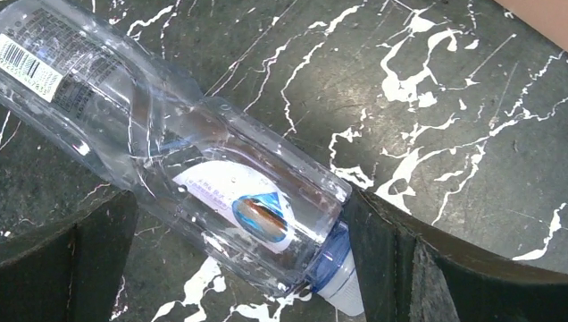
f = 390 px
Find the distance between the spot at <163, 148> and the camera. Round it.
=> 0.14 m
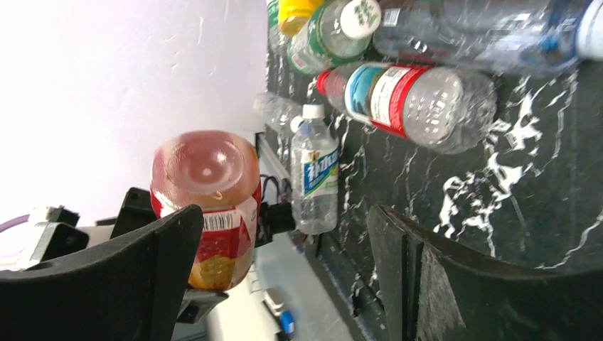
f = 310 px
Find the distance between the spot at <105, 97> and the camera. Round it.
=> 0.68 m
